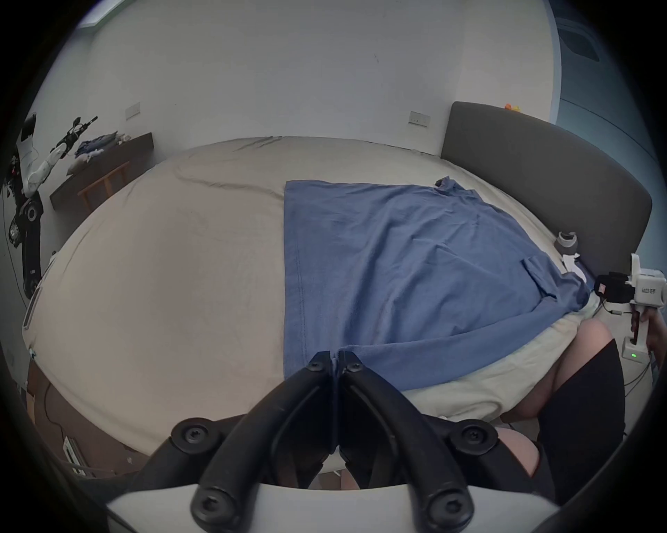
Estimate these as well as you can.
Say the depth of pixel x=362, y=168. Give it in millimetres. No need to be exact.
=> 607 millimeters
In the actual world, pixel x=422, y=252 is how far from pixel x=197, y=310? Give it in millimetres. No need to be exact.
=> 303 millimeters
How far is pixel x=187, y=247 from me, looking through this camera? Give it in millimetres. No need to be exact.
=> 255 millimeters
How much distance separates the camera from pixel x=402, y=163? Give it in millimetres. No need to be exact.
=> 766 millimeters
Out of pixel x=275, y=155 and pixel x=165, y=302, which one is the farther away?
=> pixel x=275, y=155
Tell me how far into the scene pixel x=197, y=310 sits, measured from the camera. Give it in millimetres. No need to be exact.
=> 183 millimeters
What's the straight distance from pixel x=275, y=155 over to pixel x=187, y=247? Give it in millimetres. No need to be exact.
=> 593 millimeters
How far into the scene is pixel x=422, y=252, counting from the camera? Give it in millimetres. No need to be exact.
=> 272 millimeters
